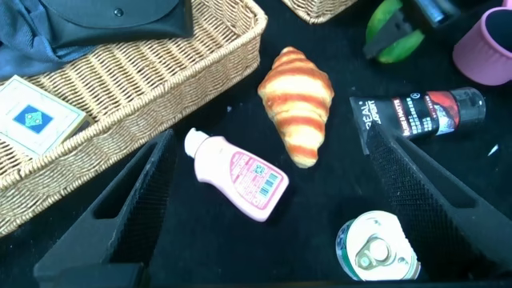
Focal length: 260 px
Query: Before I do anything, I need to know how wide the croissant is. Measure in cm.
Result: 7.5
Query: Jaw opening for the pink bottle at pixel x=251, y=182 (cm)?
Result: 4.5
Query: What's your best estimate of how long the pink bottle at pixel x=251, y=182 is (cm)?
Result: 10.8
